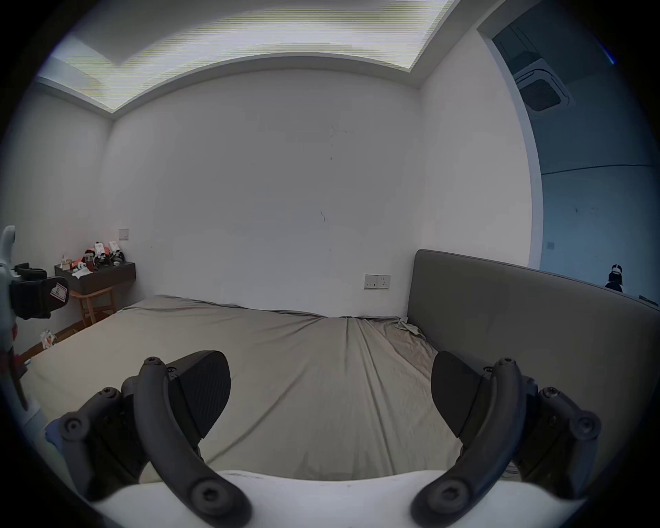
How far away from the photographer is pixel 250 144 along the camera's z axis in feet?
3.560

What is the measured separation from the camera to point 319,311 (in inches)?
51.10

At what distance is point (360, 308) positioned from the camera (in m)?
1.310

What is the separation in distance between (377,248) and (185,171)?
1.491 m

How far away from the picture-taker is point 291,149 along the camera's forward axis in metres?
1.112

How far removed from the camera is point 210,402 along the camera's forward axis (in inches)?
2.53

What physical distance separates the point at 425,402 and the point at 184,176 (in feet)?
6.169

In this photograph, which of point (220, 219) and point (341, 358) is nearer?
point (341, 358)

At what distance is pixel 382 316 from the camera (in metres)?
1.328

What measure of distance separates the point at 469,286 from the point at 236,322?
1218 mm

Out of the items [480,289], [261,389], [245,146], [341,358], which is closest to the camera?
[261,389]

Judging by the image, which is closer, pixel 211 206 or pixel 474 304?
pixel 474 304

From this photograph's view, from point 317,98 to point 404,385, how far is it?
68.29 inches

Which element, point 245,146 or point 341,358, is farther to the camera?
point 245,146

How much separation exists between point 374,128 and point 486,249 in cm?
104.7

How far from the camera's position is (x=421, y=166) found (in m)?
1.177

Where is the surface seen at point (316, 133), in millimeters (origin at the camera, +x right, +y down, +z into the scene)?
(-89, -860, 1104)

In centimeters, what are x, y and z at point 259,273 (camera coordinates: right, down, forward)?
(-46.0, 5.6, 122.9)

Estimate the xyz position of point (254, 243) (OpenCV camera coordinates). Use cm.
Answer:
(-48.5, -13.3, 119.6)

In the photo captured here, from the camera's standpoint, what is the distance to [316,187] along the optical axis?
116.6cm

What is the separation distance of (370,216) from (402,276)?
18.23 inches

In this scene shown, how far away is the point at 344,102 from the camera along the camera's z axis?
107.0cm

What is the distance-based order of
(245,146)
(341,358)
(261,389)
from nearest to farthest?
1. (261,389)
2. (341,358)
3. (245,146)
